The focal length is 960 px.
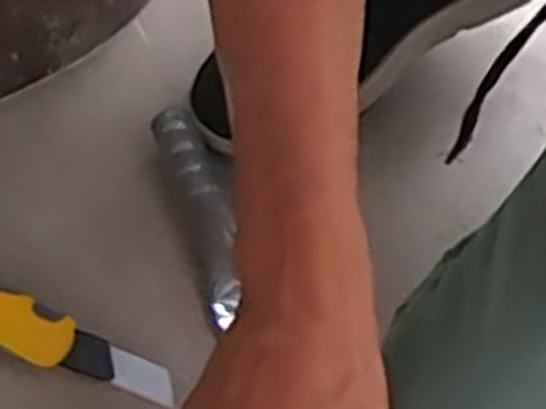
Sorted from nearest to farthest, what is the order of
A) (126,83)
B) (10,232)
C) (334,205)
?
(334,205)
(10,232)
(126,83)

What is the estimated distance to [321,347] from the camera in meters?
0.359

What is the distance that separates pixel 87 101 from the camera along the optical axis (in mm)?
609

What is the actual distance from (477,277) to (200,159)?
202 millimetres

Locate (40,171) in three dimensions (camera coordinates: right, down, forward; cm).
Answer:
(-13.8, -2.0, 56.3)

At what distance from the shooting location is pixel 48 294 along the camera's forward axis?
1.630 feet

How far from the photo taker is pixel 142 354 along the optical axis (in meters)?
0.486

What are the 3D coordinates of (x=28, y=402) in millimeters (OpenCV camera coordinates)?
(-121, 100, 470)

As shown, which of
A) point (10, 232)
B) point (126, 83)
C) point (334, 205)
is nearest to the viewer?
point (334, 205)

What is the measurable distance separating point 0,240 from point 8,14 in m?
0.132

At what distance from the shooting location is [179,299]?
515 mm

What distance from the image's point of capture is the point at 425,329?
15.04 inches

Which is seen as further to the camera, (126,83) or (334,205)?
(126,83)

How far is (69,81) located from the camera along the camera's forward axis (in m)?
0.610

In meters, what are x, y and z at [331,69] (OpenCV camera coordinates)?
(0.020, -0.049, 0.354)

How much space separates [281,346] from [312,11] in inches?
4.81

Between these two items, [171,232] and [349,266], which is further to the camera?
[171,232]

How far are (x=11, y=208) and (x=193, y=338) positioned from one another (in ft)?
0.430

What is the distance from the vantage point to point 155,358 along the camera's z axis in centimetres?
48.9

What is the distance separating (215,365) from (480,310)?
10.2 centimetres

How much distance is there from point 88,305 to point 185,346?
0.179 ft

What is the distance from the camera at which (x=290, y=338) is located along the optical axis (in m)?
0.363
